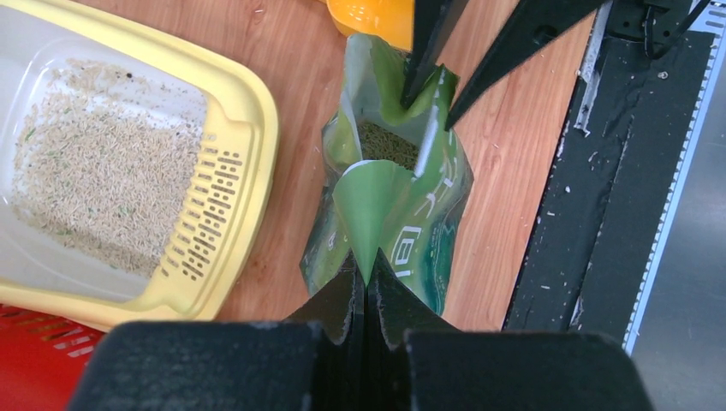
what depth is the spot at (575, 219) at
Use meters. 0.388
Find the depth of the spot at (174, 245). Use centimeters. 34.2
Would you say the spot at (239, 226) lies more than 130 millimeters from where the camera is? yes
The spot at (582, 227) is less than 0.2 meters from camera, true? no
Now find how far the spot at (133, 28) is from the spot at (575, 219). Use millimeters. 467
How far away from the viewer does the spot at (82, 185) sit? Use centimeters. 42.9
